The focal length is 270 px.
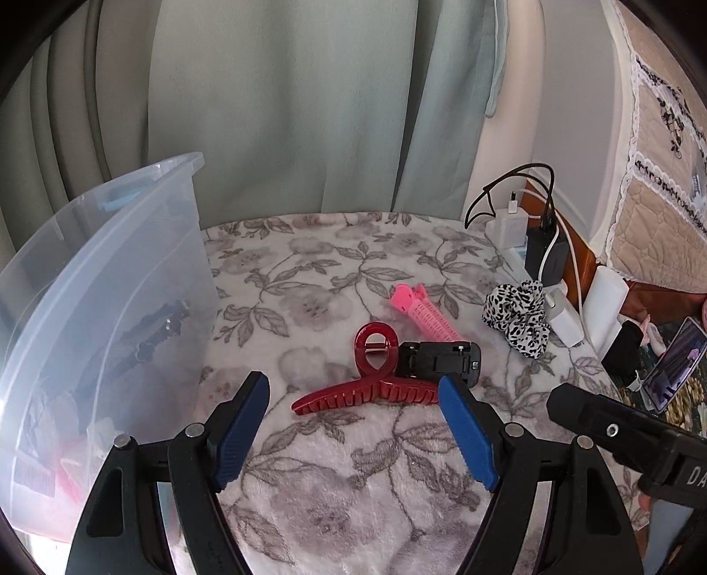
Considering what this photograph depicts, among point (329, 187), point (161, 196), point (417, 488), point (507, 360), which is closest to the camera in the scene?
point (161, 196)

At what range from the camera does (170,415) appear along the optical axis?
0.522ft

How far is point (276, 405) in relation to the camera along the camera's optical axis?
196 millimetres

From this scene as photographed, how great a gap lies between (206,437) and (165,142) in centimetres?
40.3

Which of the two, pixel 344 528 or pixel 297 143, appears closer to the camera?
pixel 344 528

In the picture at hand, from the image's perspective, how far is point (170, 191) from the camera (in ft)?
0.445

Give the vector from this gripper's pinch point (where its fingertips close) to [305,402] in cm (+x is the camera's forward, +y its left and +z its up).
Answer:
(4.6, 3.2, -3.4)

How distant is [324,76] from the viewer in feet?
0.804

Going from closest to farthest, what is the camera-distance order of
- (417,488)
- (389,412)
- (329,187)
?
(417,488), (389,412), (329,187)

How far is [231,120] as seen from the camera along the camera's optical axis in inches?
10.54

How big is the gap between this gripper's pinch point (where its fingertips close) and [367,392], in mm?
58

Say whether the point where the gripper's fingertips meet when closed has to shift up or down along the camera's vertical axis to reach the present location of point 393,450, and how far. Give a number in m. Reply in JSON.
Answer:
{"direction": "down", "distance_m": 0.070}

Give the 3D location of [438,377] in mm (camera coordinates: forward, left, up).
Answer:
(186, -64, -54)

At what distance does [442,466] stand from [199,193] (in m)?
0.450

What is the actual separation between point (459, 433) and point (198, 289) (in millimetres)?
237

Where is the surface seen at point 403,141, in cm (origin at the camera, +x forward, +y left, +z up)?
(31.6, -7.1, 21.9)

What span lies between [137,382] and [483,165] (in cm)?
50.5

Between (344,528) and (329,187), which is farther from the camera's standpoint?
(329,187)

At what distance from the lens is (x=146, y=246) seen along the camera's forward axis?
0.123 metres

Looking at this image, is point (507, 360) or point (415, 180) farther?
point (415, 180)

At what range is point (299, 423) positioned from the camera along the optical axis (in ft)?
0.609

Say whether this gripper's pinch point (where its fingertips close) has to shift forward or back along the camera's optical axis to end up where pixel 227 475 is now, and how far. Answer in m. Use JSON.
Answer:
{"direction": "back", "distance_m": 0.068}

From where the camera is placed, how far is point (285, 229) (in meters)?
0.391

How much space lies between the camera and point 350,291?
0.291 meters

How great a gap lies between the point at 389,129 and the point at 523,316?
27.4cm

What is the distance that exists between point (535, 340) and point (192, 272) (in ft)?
1.054

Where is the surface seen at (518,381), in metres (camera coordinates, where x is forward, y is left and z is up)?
(0.206, -0.153, -0.071)
